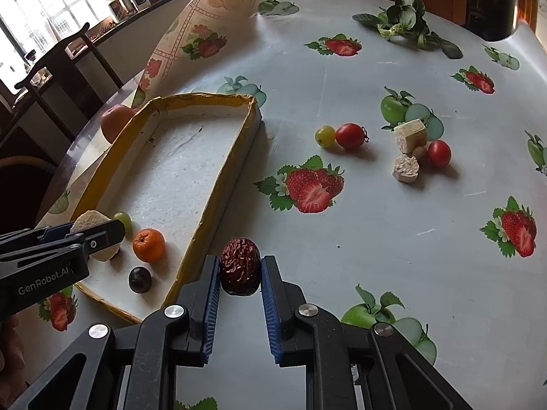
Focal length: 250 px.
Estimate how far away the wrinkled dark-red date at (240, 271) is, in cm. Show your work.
True size: about 2.8 cm
Opposite edges: (239, 238), (241, 296)
Size in the image = sqrt((241 - 239)^2 + (296 - 238)^2) = 58 px
Depth = focal length * true size / size in the image = 250 * 2.8 / 58 = 12.1 cm
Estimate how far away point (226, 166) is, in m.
0.252
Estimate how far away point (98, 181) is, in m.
0.315
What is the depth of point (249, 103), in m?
0.317
